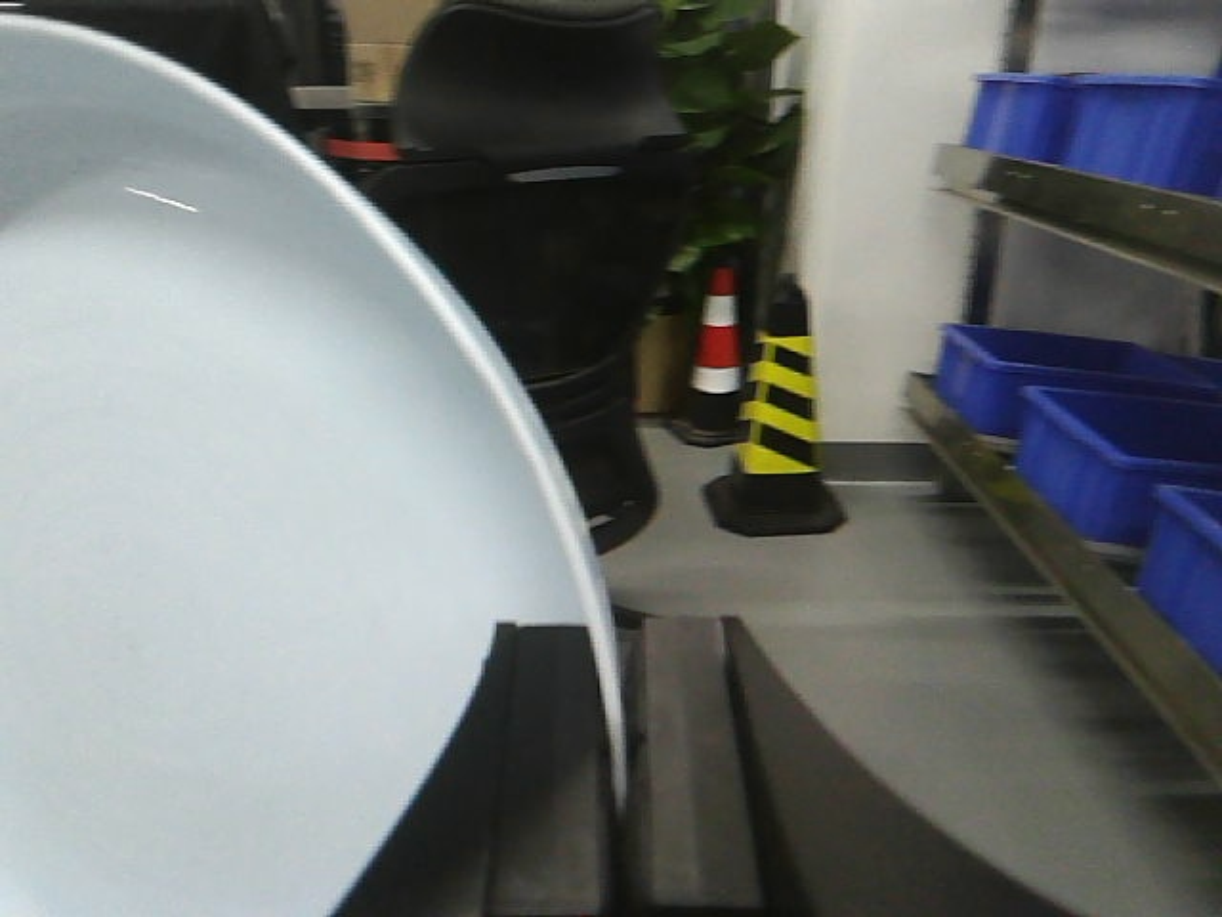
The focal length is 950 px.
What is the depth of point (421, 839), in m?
0.074
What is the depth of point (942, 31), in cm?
222.0
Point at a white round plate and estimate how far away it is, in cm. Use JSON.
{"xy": [287, 491], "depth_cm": 14.7}
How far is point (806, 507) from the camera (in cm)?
236.6
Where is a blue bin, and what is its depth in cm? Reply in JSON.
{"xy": [1142, 128], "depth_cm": 137.5}
